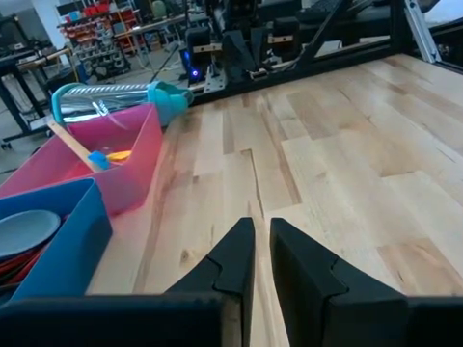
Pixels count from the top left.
Give the distance from the end effector fingertips to the grey long-handled spoon. Report lengths in centimetres. Number only. -> 29.7
